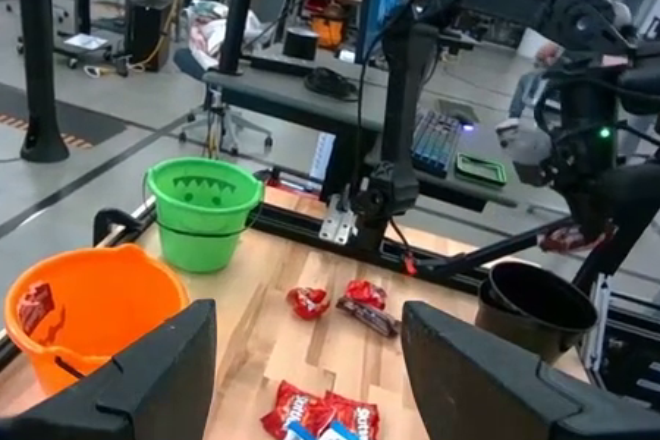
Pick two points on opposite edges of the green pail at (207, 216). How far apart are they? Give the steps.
Actual span ≈ 14.4 cm
Edges: (148, 187), (240, 233)
Apparent span = √((240 − 148)² + (233 − 187)²) = 103 px
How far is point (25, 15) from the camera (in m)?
2.355
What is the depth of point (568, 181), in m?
0.560
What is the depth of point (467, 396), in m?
0.079
